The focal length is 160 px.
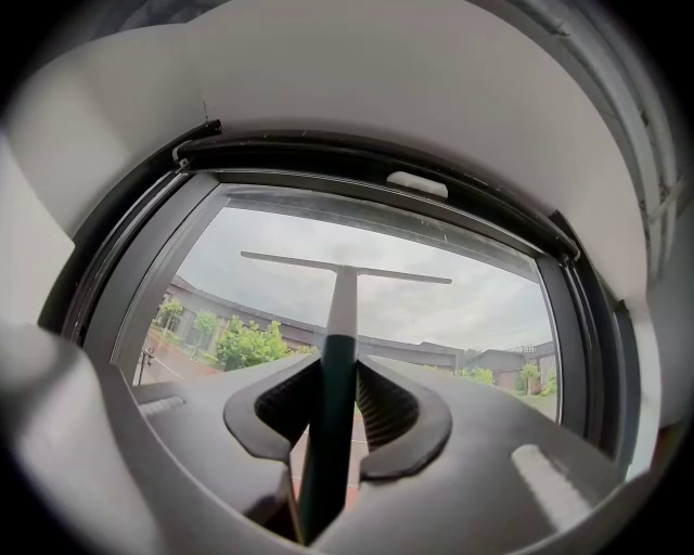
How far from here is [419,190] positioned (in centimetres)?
17.5

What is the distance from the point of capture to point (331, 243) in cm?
23.0

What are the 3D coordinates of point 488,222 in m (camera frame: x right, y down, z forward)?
(0.197, -0.069, 0.175)

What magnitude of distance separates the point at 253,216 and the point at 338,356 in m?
0.269

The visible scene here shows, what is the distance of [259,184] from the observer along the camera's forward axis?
0.275 meters

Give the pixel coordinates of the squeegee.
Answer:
(345, 270)

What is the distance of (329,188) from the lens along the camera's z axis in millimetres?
262

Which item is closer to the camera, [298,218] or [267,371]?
[267,371]

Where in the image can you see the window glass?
[272,282]

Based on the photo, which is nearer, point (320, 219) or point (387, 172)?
point (387, 172)

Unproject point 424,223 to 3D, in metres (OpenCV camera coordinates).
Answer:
(0.142, -0.087, 0.265)

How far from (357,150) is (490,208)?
19.7 cm

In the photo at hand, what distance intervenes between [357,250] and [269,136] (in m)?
0.197

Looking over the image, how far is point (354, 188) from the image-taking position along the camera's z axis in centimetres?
25.2

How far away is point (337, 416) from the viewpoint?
6.9cm

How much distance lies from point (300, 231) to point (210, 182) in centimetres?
23.7

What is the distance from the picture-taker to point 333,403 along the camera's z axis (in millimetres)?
73

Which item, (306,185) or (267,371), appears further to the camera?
(306,185)

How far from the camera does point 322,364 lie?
0.294 ft
